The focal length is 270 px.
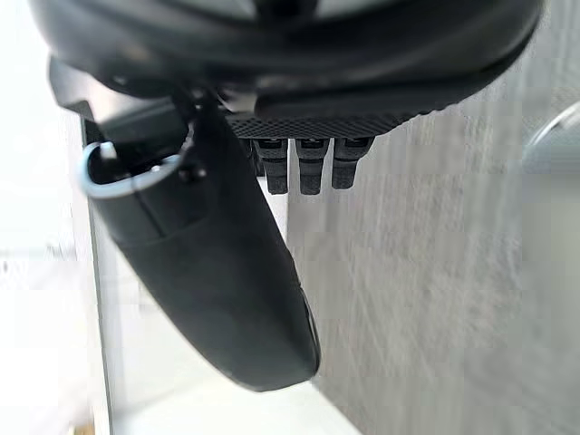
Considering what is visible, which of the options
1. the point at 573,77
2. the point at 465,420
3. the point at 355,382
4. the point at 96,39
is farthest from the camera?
the point at 355,382

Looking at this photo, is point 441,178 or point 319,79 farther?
point 441,178

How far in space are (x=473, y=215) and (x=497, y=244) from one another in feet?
0.252

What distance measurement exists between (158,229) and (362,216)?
858 millimetres

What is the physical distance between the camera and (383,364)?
2.729 ft

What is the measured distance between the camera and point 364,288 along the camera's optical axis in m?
0.876

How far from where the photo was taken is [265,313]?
66mm

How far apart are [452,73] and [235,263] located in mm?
57

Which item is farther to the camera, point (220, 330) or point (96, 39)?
point (220, 330)

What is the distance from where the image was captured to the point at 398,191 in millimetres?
760

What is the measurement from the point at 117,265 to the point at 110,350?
0.849 ft

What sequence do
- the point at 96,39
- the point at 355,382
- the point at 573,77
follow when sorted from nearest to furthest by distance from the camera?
the point at 96,39
the point at 573,77
the point at 355,382

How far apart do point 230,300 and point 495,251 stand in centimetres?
68.8

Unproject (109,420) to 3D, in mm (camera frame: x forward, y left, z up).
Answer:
(827, 562, -603)

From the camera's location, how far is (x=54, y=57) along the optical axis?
46 mm

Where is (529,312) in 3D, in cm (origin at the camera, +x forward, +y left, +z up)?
(53.4, -47.3, -17.7)

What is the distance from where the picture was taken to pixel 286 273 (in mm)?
72

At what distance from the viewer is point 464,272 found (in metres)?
0.630

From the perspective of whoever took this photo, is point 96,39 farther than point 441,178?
No

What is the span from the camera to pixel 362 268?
34.73 inches

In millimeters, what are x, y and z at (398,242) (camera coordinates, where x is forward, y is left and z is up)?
(769, -299, -55)

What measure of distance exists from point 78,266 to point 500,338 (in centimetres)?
105.0

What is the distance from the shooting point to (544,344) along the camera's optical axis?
518 mm
